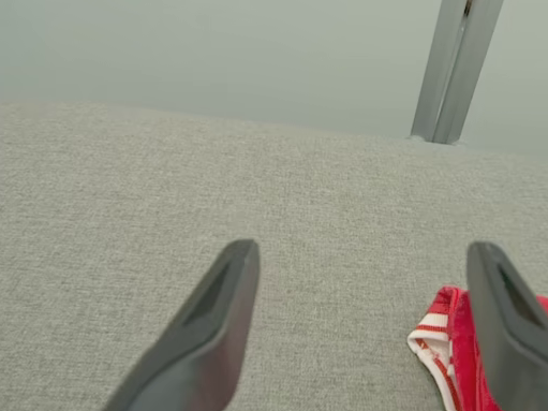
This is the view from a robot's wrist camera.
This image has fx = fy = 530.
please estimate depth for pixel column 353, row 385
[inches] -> 8.5 in
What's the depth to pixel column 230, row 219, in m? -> 0.306 m
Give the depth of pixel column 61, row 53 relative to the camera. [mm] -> 735 mm
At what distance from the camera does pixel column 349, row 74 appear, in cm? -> 71.2 cm
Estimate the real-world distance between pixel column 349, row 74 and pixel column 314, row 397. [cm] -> 57.0 cm
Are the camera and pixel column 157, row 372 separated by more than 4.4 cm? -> yep
